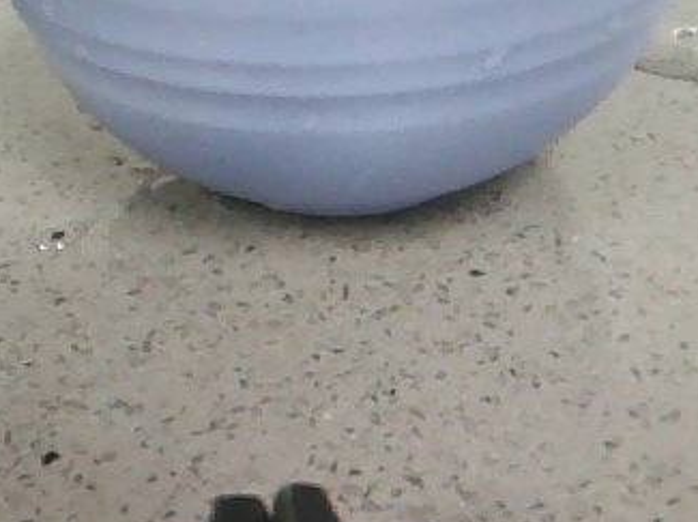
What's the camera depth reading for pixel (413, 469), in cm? 16.9 centimeters from the camera.
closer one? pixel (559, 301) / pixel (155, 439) Should be pixel (155, 439).
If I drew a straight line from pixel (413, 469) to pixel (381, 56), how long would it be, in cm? Straight line: 6.6 centimeters.
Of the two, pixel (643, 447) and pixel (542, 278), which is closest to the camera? The closer one is pixel (643, 447).
